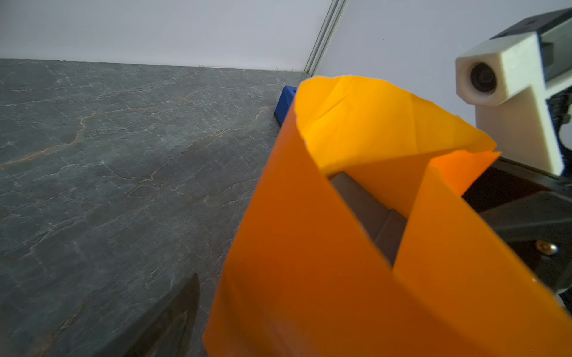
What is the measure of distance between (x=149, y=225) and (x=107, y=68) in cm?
29.5

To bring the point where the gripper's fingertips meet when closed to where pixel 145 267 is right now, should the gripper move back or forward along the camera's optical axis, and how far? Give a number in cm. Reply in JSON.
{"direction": "forward", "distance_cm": 9.4}

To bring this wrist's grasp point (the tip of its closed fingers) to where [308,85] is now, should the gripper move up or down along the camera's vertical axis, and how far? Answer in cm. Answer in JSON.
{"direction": "up", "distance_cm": 8.6}

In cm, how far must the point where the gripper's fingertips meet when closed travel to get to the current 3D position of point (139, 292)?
15.9

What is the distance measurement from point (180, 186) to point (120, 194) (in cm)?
5.9

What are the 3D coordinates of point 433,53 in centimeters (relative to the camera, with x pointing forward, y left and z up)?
(53.5, -38.3, 30.4)

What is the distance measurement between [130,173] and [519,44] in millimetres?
336

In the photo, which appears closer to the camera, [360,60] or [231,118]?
[231,118]

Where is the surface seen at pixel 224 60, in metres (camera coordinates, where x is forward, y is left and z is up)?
(0.511, 0.165, 0.274)

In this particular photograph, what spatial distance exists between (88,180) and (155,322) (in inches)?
9.26

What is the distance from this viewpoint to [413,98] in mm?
129

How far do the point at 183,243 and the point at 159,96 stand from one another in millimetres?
257

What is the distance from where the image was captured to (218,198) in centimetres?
26.3

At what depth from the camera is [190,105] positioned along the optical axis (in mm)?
359

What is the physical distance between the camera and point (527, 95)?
0.352 ft

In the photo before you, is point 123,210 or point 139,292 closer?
point 139,292

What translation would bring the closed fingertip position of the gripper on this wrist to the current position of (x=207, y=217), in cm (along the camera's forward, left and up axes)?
(14.7, 9.8, 0.4)

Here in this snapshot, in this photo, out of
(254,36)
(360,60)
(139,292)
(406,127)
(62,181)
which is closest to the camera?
(406,127)

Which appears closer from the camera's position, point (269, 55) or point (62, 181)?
point (62, 181)

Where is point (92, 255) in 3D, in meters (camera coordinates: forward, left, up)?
(0.179, 0.175, -0.066)

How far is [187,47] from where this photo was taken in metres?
0.44

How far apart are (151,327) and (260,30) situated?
2.054ft

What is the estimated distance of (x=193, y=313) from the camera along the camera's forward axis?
0.282 feet

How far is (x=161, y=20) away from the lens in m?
0.38

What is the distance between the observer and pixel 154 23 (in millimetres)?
376

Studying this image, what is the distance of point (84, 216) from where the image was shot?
194 millimetres

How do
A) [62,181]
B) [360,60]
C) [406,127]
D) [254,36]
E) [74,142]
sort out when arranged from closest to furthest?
[406,127], [62,181], [74,142], [254,36], [360,60]
